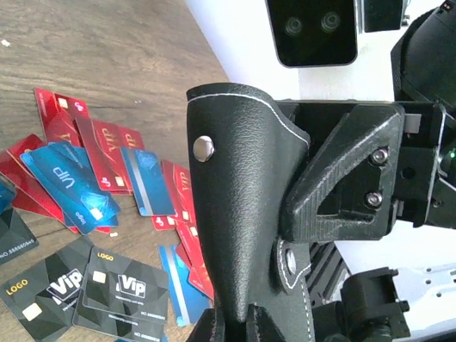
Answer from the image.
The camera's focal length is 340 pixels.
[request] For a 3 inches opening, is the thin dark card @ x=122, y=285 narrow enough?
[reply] yes
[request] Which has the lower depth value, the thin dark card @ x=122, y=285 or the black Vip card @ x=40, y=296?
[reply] the black Vip card
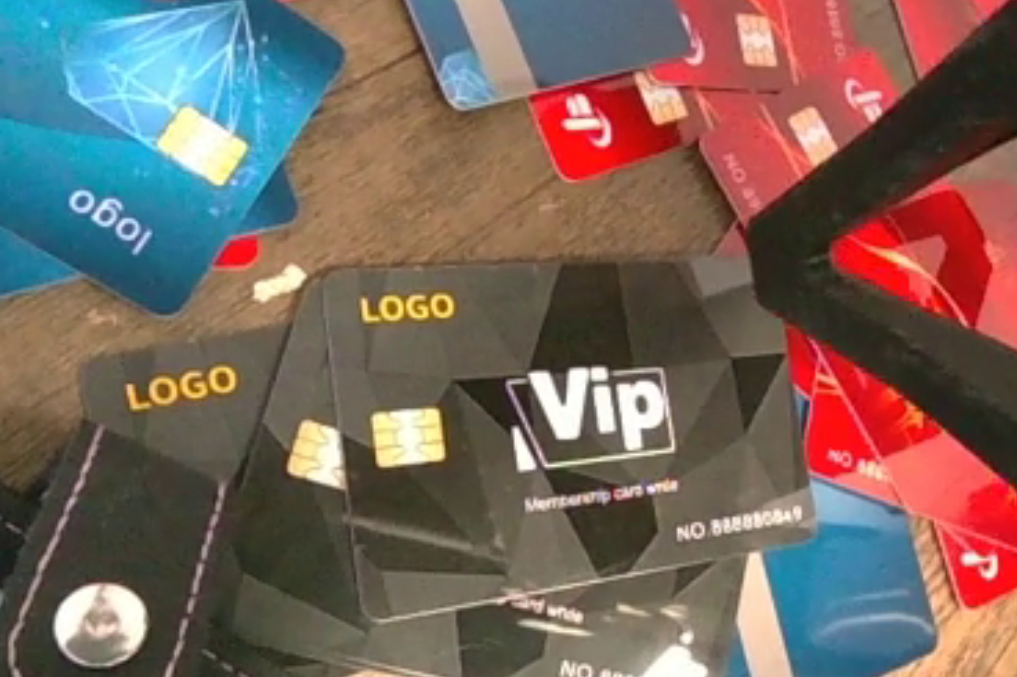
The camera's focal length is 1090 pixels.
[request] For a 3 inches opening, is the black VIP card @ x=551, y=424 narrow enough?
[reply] yes
